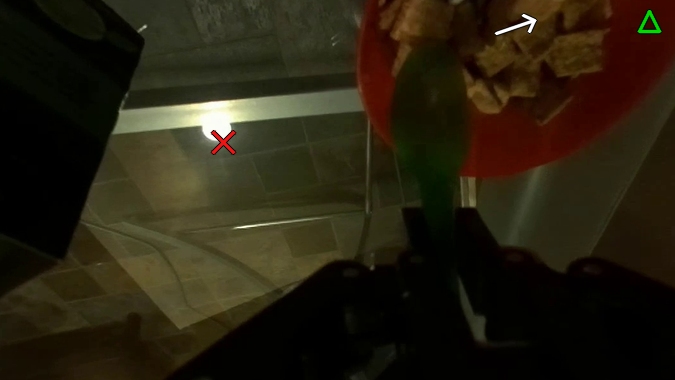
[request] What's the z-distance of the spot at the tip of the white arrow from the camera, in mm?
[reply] 169 mm
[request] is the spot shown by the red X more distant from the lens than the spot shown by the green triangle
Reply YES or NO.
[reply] YES
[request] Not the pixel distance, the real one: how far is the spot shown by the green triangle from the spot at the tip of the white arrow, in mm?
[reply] 41 mm
